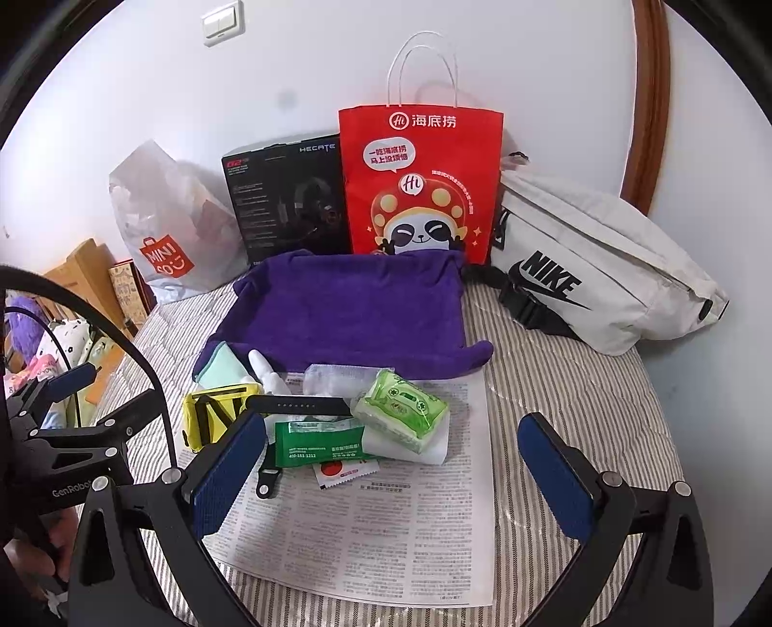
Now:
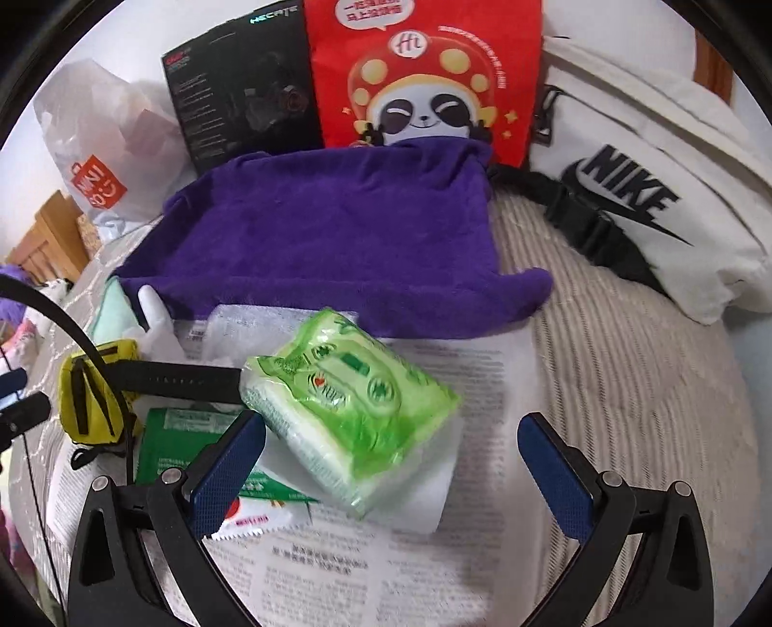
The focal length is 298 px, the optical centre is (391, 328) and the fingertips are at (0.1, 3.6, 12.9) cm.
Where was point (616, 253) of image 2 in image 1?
[542, 321]
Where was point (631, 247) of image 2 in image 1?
[552, 315]
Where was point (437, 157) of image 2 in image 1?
[429, 265]
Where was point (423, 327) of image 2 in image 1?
[425, 374]
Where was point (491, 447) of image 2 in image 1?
[464, 427]
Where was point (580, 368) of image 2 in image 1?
[511, 391]
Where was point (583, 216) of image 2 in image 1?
[520, 300]
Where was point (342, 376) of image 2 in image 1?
[405, 402]
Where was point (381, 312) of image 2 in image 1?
[404, 367]
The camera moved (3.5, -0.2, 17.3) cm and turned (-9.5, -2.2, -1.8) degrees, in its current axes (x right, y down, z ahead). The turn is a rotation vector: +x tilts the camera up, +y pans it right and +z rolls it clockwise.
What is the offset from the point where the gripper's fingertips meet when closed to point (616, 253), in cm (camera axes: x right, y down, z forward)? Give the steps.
Same point in image 1: (542, 321)
Lens distortion: too large to triangulate
Depth by eye ~ 19.7 cm
Right of the camera ~ 19.5 cm
Down from the camera ~ -6.4 cm
From the fingertips = (right, down, depth) - fingertips = (19.5, -6.4, 19.7) - (0.1, 3.6, 12.9) = (19.4, -10.0, 6.8) cm
Is that point where the fingertips would close? no
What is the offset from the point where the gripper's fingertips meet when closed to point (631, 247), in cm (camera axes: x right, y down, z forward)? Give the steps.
Same point in image 1: (552, 315)
Lens distortion: too large to triangulate
Depth by eye ~ 19.0 cm
Right of the camera ~ 21.0 cm
Down from the camera ~ -7.1 cm
From the fingertips = (right, down, depth) - fingertips = (21.0, -7.1, 19.0) - (0.1, 3.6, 12.9) = (20.9, -10.7, 6.1) cm
Is that point where the fingertips would close? no
